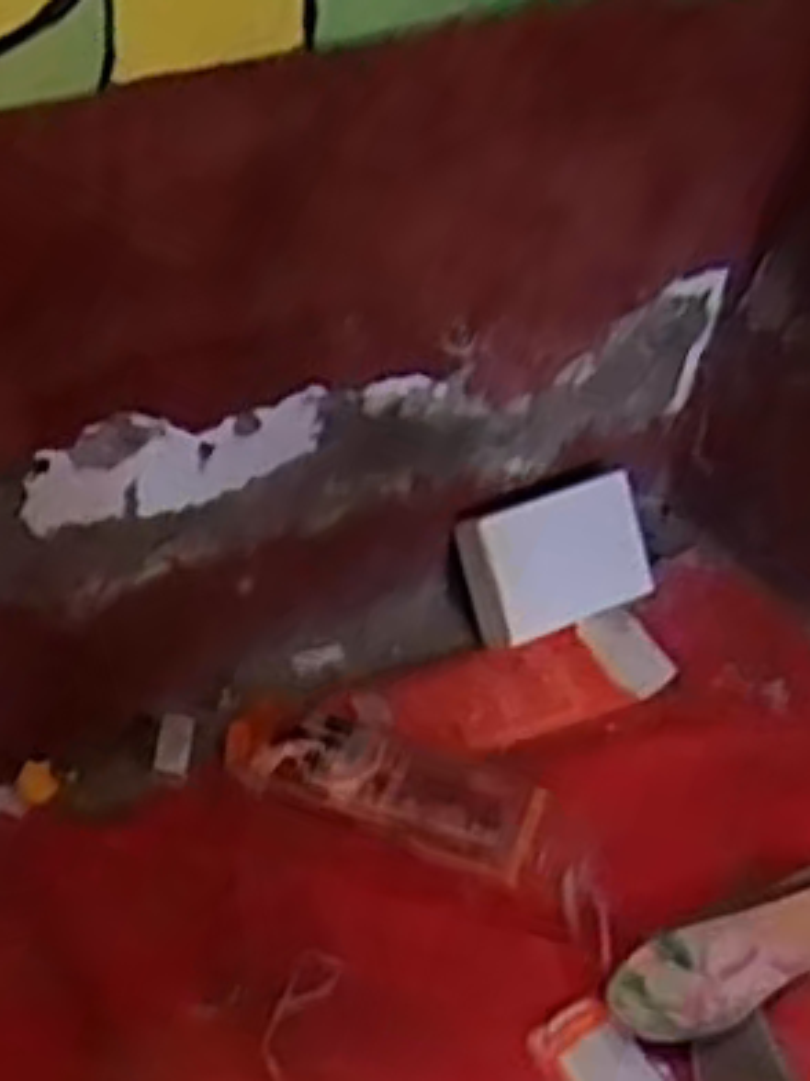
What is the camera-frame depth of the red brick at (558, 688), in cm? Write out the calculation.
Edges: (414, 730), (666, 651)
True size parallel to the image plane: about 20.2 cm
Size in pixels = sqrt((666 - 414)^2 + (730 - 651)^2) = 264 px
Focal length: about 1540 px
Depth = focal length * true size / size in pixels = 1540 * 20.2 / 264 = 117.8 cm
